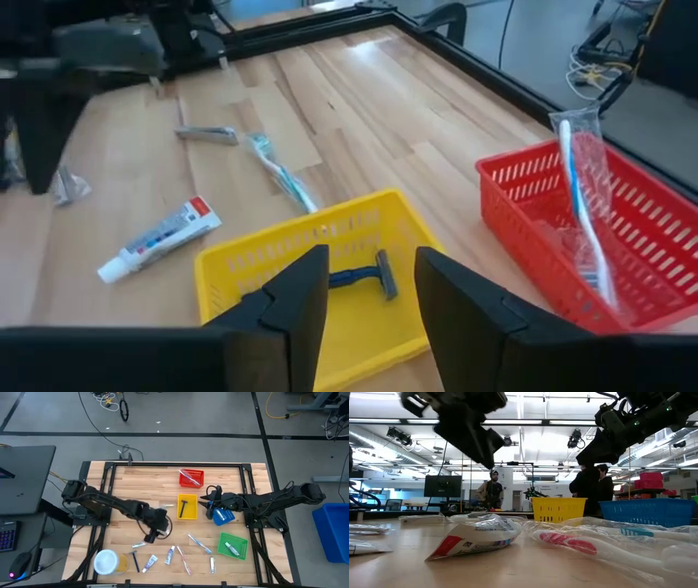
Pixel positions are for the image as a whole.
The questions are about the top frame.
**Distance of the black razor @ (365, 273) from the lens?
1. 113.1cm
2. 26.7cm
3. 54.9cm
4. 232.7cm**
2.

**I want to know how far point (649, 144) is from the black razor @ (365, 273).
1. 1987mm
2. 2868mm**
1.

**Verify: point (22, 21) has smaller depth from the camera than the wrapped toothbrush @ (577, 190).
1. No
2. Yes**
2.

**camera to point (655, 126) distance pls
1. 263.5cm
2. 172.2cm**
2.

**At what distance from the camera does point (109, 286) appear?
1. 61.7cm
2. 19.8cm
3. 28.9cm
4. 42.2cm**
3.

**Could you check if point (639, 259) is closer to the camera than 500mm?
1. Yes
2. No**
1.

